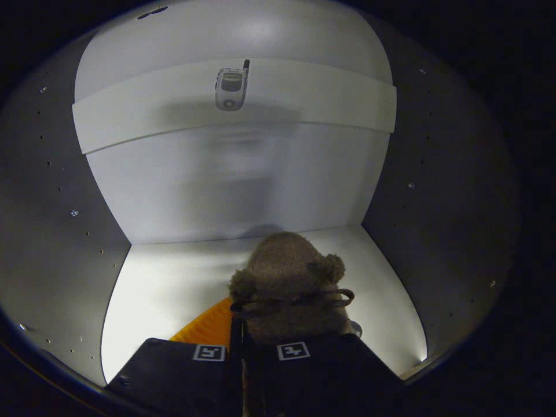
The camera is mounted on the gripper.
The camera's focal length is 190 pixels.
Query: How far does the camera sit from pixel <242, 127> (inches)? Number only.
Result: 5.8
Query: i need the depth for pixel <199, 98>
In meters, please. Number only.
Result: 0.120
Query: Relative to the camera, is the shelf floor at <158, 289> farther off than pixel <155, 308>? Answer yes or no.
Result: yes
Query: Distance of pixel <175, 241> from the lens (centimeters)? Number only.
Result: 21.5
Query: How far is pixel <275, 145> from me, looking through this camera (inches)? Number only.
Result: 6.5
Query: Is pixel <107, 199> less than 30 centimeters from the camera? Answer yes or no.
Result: yes
